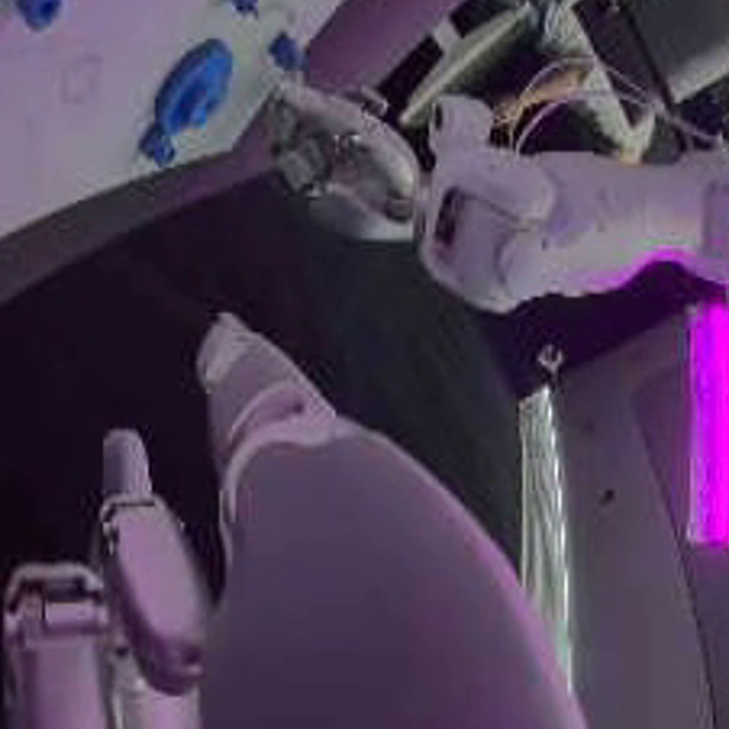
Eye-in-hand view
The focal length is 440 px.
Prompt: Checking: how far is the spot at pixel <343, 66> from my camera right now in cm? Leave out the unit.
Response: 54

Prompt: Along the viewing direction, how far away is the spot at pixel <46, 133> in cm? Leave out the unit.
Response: 18

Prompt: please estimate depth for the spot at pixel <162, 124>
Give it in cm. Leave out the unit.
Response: 26

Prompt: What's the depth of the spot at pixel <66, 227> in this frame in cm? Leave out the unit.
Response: 28

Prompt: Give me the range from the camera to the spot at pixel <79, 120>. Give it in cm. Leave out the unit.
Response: 20

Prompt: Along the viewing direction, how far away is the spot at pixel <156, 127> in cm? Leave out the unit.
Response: 27

